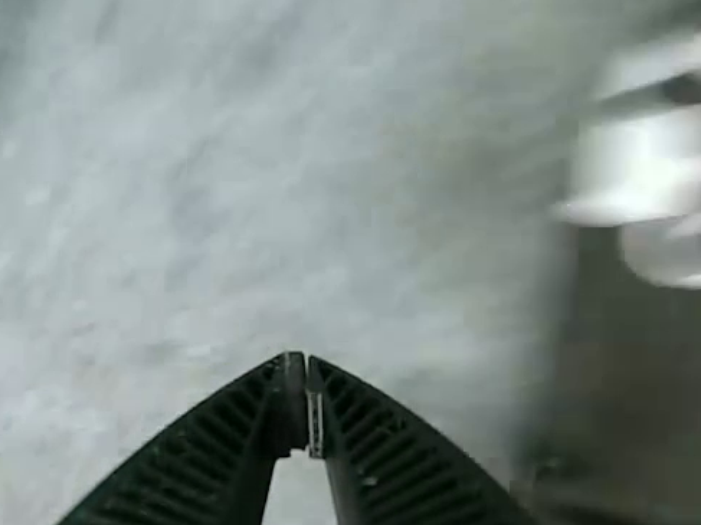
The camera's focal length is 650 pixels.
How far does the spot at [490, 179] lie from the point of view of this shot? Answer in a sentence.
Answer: The spot at [490, 179] is at a depth of 167 millimeters.
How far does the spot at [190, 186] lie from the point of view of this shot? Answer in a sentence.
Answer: The spot at [190, 186] is at a depth of 165 millimeters.
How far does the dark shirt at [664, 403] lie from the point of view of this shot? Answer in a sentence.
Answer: The dark shirt at [664, 403] is at a depth of 184 millimeters.
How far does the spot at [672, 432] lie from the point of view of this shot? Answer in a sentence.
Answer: The spot at [672, 432] is at a depth of 185 millimeters.
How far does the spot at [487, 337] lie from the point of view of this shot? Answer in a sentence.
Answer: The spot at [487, 337] is at a depth of 180 millimeters.
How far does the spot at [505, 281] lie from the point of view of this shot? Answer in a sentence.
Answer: The spot at [505, 281] is at a depth of 175 millimeters.
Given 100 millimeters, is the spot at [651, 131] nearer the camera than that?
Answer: No.
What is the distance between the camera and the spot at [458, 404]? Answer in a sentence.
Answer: The camera is separated from the spot at [458, 404] by 185 millimeters.
